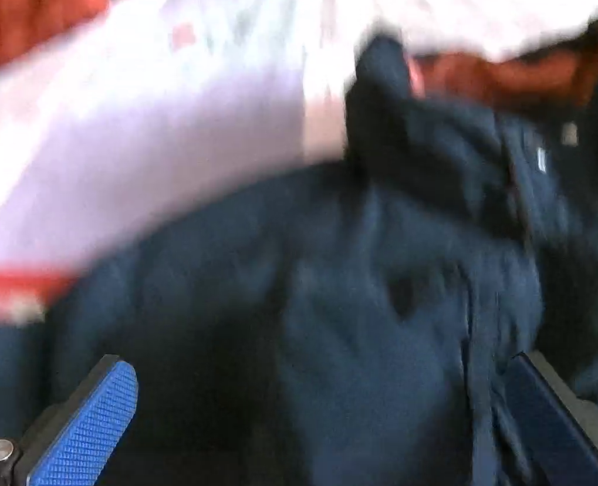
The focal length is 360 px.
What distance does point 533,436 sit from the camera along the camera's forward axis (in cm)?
7.9

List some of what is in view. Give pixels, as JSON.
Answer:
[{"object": "jacket", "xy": [323, 297]}]

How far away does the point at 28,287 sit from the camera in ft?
0.773

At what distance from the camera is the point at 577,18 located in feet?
0.813

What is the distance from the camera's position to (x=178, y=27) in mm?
390

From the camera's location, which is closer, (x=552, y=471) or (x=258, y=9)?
(x=552, y=471)

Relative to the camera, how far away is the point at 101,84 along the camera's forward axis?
14.09 inches

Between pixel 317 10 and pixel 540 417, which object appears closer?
pixel 540 417

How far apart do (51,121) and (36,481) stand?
1.325 ft

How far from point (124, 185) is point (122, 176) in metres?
0.011

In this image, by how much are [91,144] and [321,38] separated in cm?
22.0

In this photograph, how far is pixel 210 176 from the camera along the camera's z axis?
0.241 m

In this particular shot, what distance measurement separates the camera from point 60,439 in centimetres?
6.4

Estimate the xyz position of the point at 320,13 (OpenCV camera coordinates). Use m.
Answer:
(0.019, -0.221, 0.328)

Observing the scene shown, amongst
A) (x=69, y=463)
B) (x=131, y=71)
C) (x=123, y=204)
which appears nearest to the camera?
(x=69, y=463)

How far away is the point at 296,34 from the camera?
313 mm

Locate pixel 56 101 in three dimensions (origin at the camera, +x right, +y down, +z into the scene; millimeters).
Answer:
(-287, -160, 369)

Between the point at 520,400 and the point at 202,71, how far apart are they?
333 mm
